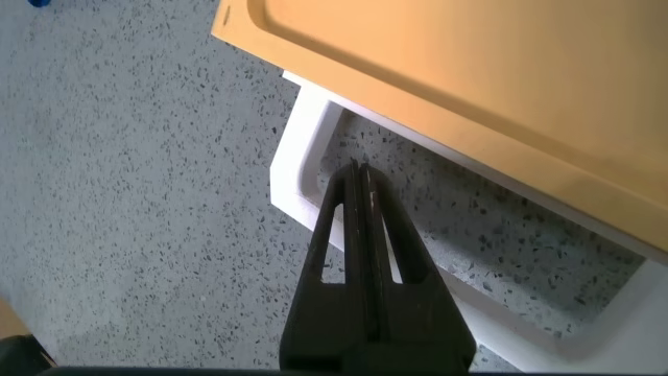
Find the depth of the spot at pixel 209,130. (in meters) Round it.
Around 0.22 m
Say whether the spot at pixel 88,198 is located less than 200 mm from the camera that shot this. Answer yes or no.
No
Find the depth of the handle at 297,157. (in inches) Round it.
Around 6 in
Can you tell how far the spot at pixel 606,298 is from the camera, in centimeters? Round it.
Around 13 cm
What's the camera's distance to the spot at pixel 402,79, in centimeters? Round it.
Around 9 cm
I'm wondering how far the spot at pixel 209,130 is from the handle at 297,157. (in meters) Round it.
Around 0.10 m
